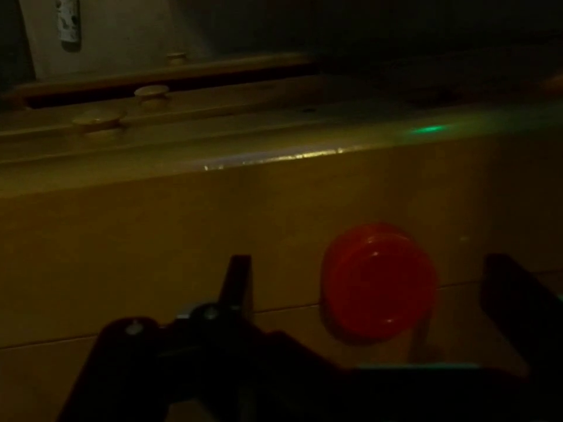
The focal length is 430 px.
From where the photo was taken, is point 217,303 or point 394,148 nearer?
point 217,303

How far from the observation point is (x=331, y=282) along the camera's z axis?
0.668 ft

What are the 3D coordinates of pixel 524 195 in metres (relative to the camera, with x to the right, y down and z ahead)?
(0.118, -0.008, 0.207)

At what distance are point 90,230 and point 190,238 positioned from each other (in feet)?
0.150

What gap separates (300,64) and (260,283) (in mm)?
589

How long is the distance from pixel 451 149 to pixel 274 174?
0.267 ft

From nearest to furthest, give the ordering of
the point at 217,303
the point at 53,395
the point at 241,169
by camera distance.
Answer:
the point at 217,303
the point at 241,169
the point at 53,395

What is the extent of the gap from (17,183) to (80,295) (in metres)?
0.060

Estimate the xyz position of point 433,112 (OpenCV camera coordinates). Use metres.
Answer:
(0.072, -0.046, 0.202)

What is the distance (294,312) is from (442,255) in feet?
0.268

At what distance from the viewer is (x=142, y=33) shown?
3.315 feet

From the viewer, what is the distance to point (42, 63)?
1029 mm

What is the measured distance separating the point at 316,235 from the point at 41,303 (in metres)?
0.139

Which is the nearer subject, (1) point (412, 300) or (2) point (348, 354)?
(1) point (412, 300)

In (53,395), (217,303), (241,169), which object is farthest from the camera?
(53,395)

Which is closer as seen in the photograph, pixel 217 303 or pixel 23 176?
pixel 217 303

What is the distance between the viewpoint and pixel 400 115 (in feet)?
0.670

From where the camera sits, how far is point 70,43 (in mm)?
1011

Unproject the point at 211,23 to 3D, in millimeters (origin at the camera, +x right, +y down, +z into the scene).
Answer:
(-163, -437, 1009)

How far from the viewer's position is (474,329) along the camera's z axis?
0.239m

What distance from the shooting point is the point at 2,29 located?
0.964m

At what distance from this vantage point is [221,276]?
0.214 metres

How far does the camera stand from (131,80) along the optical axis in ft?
2.388
